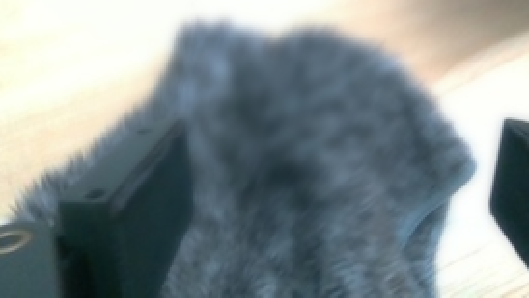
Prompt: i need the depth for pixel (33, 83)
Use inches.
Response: About 7.7 in from the camera.

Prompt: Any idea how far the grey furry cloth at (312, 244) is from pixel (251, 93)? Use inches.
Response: Just about 2.5 in.

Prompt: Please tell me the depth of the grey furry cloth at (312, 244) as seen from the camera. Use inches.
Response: It's 5.8 in away.

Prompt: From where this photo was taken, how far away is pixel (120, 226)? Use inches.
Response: Close to 2.7 in.

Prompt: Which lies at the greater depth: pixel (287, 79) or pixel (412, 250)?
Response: Pixel (287, 79), by depth.

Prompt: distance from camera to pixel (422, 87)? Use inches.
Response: About 7.1 in.

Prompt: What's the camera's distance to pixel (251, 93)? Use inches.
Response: It's 6.8 in away.

